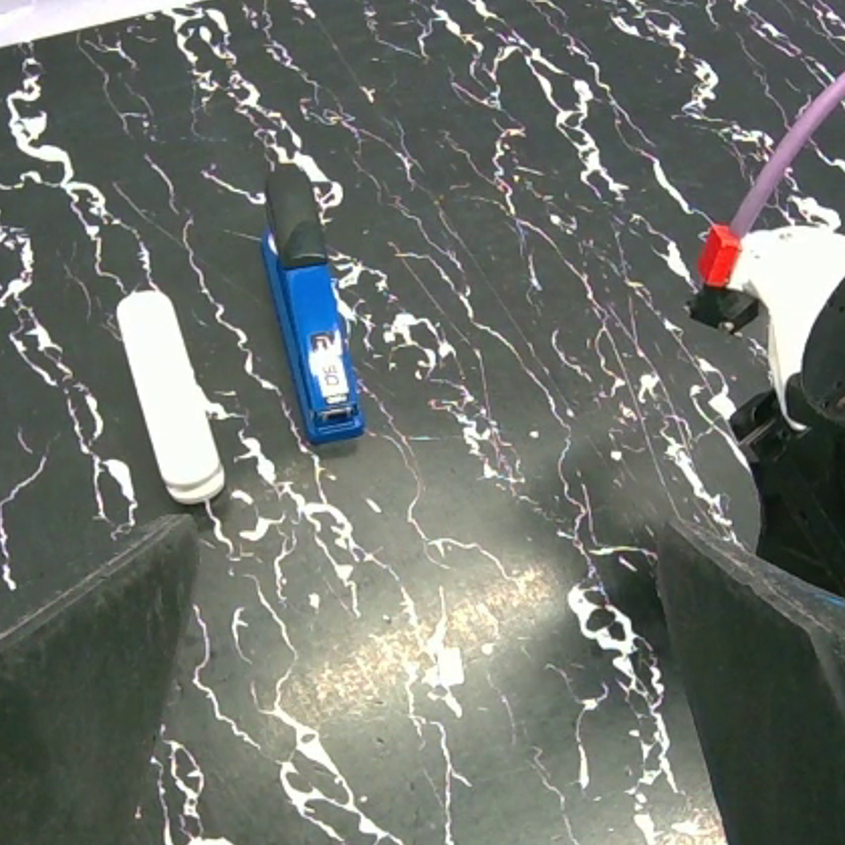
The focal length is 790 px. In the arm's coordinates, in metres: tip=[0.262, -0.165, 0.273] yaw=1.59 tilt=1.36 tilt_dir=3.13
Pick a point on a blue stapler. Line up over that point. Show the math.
Blue stapler: at (297, 265)
Spot straight below the gripper: (357, 727)
Error right in the image ≈ -0.047 m
Error up in the image ≈ 0.229 m
Image right, in the arm's axes = (cos(yaw), sin(yaw)) = (cos(1.59), sin(1.59)) = (-0.019, 1.000)
Image up, in the arm's axes = (-sin(yaw), cos(yaw)) = (-1.000, -0.019)
Move = error right × image right + error up × image up = -0.047 × (-0.019, 1.000) + 0.229 × (-1.000, -0.019) = (-0.228, -0.051) m
Goal = tip + move = (0.262, -0.165) + (-0.228, -0.051) = (0.034, -0.216) m
Distance to move = √((-0.228)² + (-0.051)²) = 0.234 m
Lined up before the move (within 0.02 m)? 0.234 ≥ 0.02, so no
